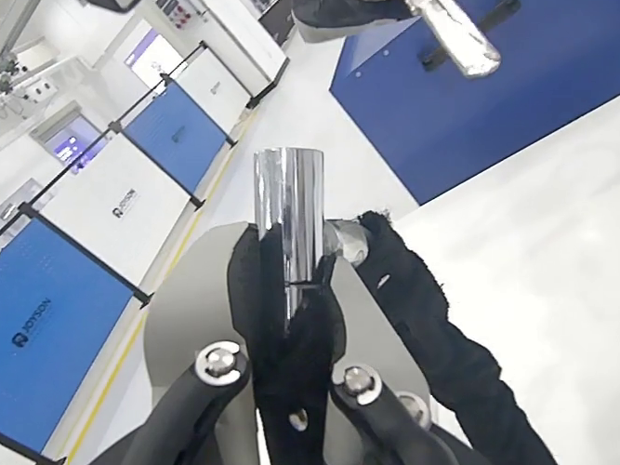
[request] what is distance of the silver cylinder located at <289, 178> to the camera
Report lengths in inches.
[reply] 4.8 inches
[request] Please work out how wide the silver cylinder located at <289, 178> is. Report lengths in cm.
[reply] 1.7 centimeters
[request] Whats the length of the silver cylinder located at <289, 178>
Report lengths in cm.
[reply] 4.7 centimeters
